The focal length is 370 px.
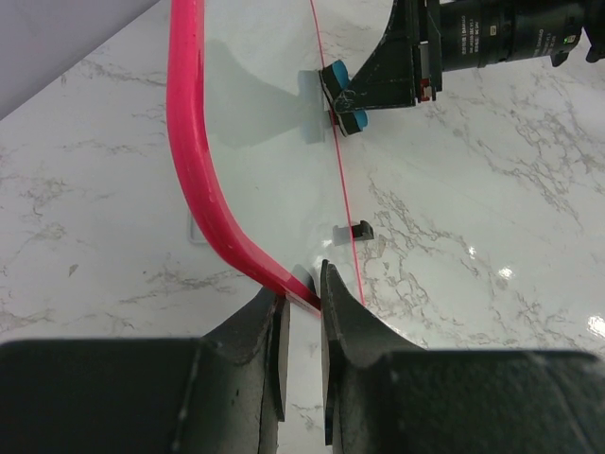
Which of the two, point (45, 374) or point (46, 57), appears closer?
point (45, 374)

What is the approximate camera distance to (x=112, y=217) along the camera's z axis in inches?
14.08

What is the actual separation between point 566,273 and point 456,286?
0.136 m

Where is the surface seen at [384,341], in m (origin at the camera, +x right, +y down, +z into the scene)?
(0.017, 0.025, 0.081)

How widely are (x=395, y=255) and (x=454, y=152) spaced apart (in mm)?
163

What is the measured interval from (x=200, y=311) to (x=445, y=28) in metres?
0.323

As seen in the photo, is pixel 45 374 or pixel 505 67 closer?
pixel 45 374

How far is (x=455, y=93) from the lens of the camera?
1.611 ft

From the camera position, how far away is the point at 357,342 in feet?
0.264

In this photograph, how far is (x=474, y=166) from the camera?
0.446 meters

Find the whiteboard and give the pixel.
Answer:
[266, 142]

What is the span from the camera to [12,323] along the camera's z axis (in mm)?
308

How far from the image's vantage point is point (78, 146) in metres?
0.382

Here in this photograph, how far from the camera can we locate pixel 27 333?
30.7 cm

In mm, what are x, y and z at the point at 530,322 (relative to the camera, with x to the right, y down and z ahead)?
(229, 96, 376)

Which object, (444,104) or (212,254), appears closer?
(212,254)

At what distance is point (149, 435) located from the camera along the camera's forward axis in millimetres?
30

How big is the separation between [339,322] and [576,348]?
1.299 ft
